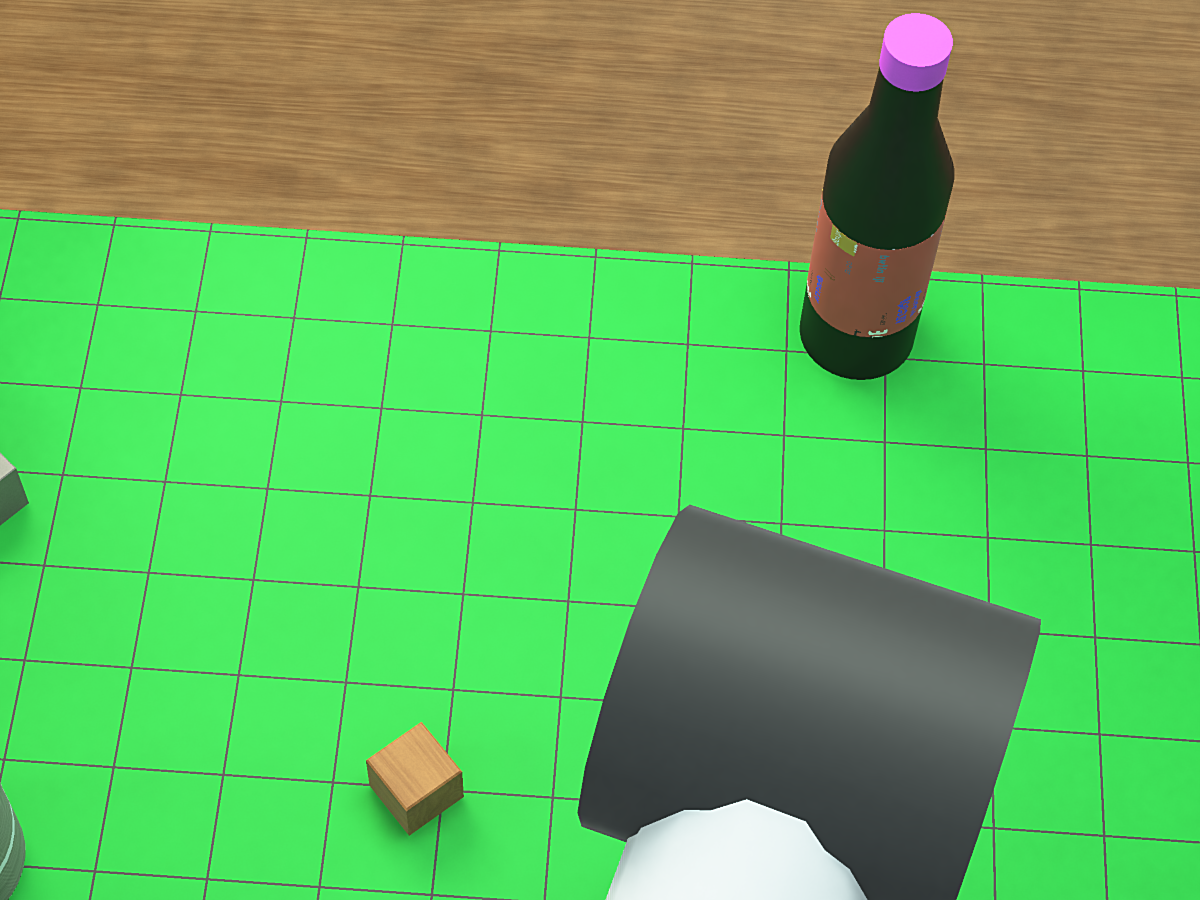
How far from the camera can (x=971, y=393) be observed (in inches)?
48.68

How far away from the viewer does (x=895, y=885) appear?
65.4cm

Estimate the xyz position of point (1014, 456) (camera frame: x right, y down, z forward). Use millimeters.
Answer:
(209, 3, 1218)

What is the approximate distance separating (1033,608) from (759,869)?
55.1 cm

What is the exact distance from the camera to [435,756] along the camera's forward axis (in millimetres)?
1093

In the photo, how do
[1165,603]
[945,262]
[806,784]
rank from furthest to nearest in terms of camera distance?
[945,262], [1165,603], [806,784]

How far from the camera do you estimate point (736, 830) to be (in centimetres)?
65.3

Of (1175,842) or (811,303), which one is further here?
(811,303)

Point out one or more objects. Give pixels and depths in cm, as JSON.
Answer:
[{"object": "bottle", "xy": [882, 212], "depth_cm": 111.8}]

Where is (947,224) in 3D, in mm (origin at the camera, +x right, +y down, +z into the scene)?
(352, -228, 2444)

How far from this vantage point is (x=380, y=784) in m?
1.095

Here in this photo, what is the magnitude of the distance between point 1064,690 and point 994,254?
1.323m

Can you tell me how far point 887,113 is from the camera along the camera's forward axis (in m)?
1.081

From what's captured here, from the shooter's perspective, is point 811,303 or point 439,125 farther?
point 439,125

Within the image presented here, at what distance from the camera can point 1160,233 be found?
2.444m

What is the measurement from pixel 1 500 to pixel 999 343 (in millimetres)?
511

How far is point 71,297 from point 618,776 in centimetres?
67.4

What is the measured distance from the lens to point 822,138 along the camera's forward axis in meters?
2.496
